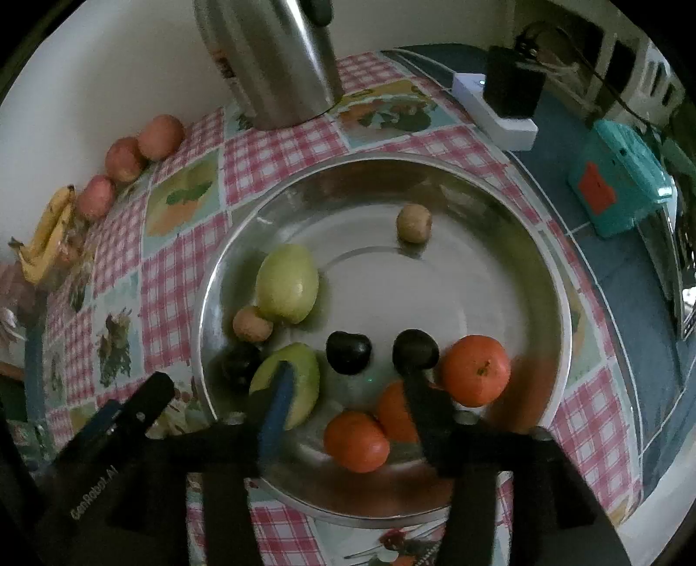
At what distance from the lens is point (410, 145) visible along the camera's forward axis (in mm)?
205

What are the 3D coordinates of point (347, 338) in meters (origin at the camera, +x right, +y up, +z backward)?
(0.000, -0.022, -0.147)

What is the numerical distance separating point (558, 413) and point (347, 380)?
148 millimetres

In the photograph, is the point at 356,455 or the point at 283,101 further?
the point at 283,101

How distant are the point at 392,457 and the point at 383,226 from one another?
0.153 metres

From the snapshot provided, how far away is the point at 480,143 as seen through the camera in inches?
7.68

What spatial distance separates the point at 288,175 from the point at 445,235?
145 mm

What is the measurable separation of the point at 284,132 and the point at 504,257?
9.75 inches

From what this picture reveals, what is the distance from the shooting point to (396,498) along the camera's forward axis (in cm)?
11.5

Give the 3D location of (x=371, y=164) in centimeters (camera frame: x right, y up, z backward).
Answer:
(1.7, 9.4, -17.0)

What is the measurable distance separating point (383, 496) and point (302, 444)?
5.9 centimetres

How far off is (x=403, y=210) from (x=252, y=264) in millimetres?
111

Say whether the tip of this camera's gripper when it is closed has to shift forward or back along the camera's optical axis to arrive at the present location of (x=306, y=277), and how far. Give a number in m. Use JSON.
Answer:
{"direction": "forward", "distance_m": 0.024}

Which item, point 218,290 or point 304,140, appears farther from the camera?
point 304,140

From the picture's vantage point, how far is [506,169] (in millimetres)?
184

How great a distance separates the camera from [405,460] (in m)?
0.136

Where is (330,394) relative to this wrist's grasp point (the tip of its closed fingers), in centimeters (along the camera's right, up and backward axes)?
(-1.1, -2.3, -2.9)

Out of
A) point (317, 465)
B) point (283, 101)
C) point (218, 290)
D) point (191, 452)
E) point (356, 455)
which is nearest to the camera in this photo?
point (191, 452)

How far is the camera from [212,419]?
5.27 inches

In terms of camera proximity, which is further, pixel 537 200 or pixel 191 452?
pixel 537 200

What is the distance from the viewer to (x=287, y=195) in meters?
0.176

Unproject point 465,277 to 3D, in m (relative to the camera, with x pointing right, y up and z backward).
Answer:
(0.078, 0.015, -0.164)

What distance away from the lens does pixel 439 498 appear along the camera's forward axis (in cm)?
10.6

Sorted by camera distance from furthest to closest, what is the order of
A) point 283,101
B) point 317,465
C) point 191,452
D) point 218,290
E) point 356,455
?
point 283,101 → point 218,290 → point 317,465 → point 356,455 → point 191,452

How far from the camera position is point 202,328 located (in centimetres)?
15.5

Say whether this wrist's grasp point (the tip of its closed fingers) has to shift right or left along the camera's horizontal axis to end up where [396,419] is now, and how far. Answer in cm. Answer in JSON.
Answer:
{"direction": "right", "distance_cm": 2.3}

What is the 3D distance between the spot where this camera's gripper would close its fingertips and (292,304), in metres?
0.050
